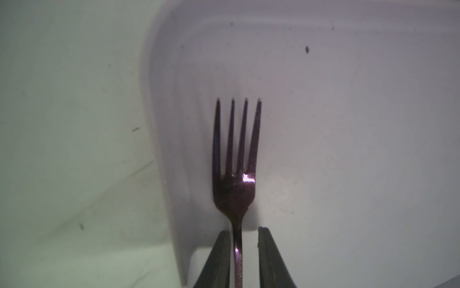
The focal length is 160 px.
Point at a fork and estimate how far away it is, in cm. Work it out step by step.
Position in the image: (233, 186)
Opposite edges: (212, 190), (254, 193)
Span in pixels = √((254 - 212)² + (193 - 190)²) = 42 px
Real span ≈ 2.4 cm
Depth = focal length · real span / span in pixels = 160 · 2.4 / 42 = 9.1 cm
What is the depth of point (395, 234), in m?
0.140
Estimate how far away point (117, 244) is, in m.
0.085
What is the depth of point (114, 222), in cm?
8.2
